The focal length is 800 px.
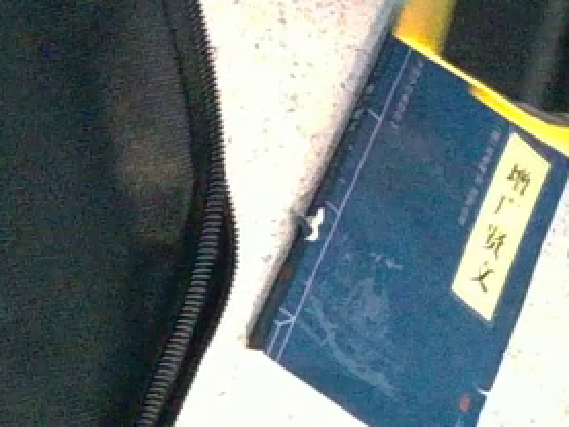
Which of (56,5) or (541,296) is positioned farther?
(541,296)

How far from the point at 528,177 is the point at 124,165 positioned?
28.9cm

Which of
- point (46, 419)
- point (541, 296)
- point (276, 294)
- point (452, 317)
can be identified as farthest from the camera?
point (541, 296)

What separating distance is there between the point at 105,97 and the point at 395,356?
0.684 feet

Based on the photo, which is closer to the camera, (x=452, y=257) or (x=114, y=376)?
(x=114, y=376)

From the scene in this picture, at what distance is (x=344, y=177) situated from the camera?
0.344m

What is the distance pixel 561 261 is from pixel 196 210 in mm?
330

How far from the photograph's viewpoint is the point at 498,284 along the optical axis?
0.413m

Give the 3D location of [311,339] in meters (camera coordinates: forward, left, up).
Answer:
(0.327, -0.010, -0.050)

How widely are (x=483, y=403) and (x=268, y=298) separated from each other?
0.145 m

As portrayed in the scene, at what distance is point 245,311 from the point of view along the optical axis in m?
0.311

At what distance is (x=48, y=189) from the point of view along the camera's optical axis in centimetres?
18.9

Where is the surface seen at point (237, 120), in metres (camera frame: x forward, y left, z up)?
(0.311, 0.019, 0.037)

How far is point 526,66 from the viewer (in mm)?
238

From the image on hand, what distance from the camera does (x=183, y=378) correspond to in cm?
20.1

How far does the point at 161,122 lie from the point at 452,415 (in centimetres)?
24.6

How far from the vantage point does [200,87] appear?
20.0 cm

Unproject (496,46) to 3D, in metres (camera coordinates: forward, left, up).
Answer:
(0.244, -0.064, 0.051)

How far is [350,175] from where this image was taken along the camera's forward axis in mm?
346

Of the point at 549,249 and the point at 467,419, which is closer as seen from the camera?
the point at 467,419

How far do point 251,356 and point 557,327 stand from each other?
0.228 meters

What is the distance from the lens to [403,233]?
14.41 inches

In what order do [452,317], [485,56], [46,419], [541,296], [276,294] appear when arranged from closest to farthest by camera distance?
[46,419], [485,56], [276,294], [452,317], [541,296]
